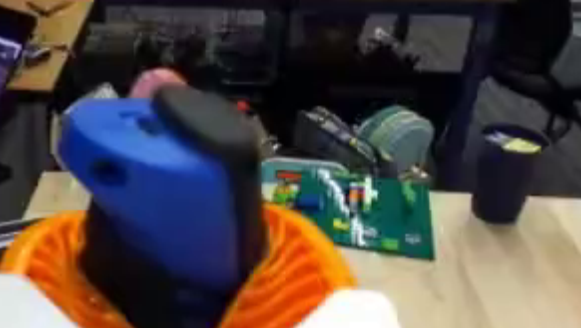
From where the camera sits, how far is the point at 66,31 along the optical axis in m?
1.756

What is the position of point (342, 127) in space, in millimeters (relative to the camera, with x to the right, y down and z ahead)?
(80, -60, 1216)

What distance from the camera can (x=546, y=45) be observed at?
237.4 cm

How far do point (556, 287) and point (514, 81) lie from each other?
1.769m

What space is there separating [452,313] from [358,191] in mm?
226

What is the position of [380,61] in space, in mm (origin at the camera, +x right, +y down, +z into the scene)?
(293, -347, 2546)

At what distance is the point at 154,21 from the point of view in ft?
10.282

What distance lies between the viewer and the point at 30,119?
5.248 feet

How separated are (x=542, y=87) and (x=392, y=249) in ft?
5.842

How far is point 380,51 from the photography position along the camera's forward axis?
8.605 ft

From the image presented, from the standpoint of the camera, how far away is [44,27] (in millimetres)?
1773

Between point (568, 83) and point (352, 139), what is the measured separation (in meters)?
1.552

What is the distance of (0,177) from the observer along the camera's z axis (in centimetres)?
91.4

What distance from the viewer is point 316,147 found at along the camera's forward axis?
1.214m

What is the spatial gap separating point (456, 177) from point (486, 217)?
1585mm

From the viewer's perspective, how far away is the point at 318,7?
2.331 meters

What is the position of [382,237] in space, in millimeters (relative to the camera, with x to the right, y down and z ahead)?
(100, 82, 855)

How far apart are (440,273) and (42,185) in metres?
0.472
